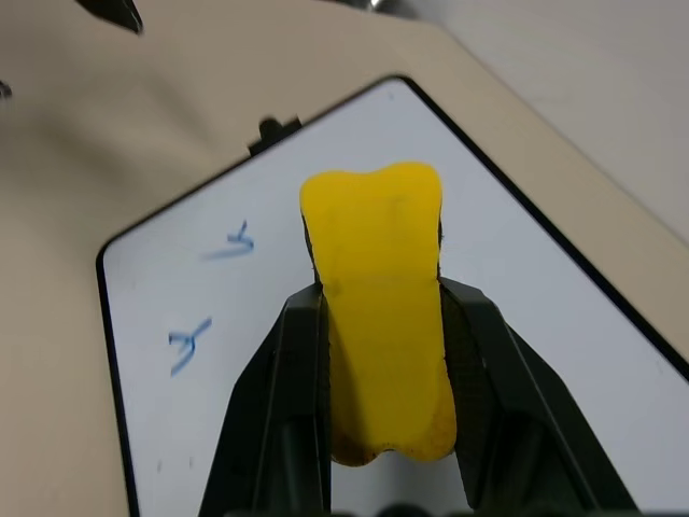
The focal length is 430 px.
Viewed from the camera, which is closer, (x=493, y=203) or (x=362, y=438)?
(x=362, y=438)

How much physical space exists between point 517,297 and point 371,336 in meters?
0.101

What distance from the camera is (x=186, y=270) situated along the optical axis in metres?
0.217

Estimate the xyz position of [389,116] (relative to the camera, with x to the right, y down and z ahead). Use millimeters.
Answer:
(27, -75, 224)

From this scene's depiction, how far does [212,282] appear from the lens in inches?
8.27

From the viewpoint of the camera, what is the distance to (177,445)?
0.179 m

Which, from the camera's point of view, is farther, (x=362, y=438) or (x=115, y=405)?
(x=115, y=405)

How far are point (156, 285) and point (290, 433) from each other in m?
0.179

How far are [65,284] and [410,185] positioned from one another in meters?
0.213

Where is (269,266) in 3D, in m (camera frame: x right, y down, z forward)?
(-0.033, 0.004, 0.206)

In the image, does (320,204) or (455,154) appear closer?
(320,204)

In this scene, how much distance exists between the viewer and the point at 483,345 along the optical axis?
7.3 cm

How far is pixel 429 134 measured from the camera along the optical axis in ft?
0.696

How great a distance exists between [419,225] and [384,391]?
3.8 cm

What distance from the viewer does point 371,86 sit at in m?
0.239

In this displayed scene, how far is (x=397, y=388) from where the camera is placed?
3.37 inches

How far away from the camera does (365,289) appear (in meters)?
0.093

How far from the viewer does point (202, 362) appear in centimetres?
19.3

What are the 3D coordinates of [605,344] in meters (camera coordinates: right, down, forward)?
(0.096, 0.031, 0.152)

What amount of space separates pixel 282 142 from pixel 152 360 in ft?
0.433

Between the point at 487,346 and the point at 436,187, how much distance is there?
4.2cm
